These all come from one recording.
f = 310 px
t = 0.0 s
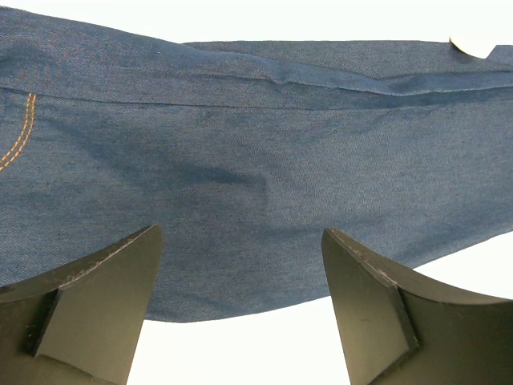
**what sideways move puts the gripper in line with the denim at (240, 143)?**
Taken left-right from the claw, the denim at (240, 143) is located 0.6 cm to the left.

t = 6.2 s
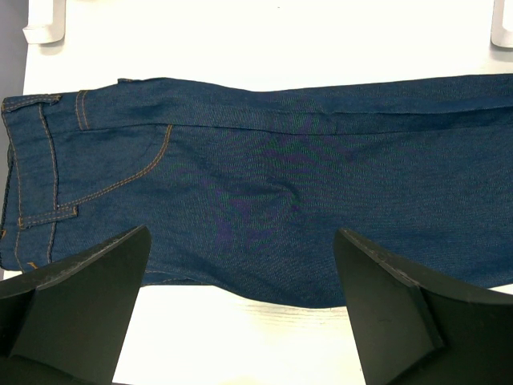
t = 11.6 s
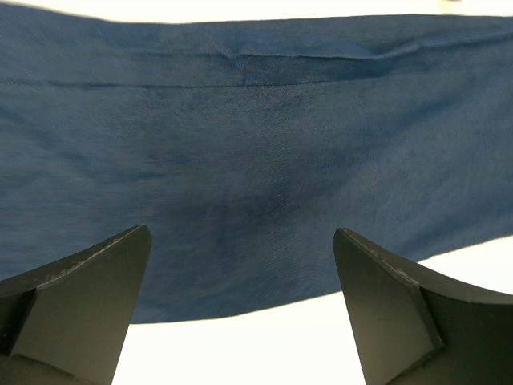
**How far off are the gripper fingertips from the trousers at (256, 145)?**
The trousers at (256, 145) is located 10.3 cm from the end effector's fingertips.

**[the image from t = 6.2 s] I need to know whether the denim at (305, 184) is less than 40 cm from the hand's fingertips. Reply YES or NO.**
YES.

